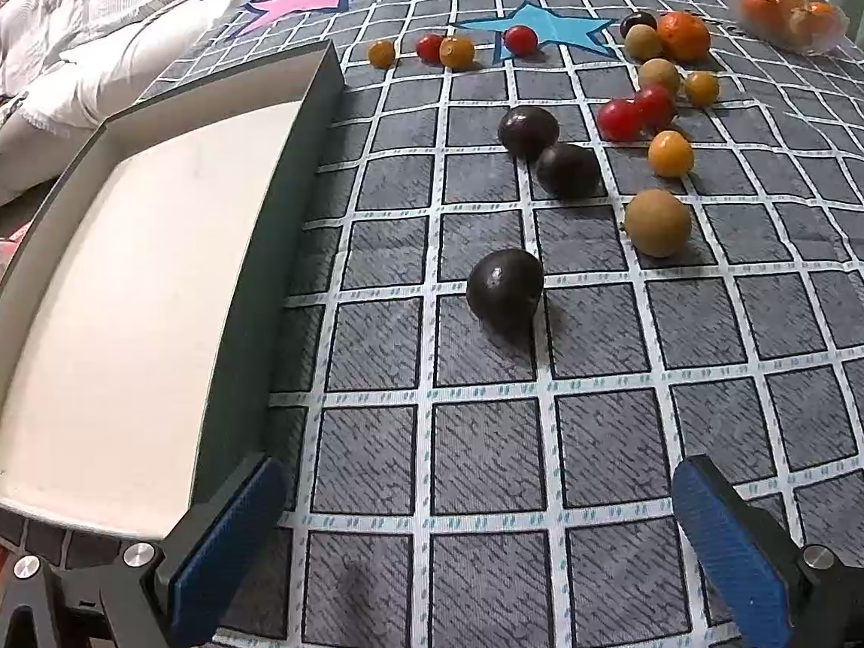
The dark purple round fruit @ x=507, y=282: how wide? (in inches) approximately 1.0 in
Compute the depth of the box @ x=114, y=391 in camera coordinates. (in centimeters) approximately 15.8 cm
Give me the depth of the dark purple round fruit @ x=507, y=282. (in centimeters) approximately 14.9 cm
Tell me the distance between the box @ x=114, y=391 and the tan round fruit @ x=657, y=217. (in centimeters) approximately 23.7 cm
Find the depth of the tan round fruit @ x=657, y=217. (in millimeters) approximately 159 mm
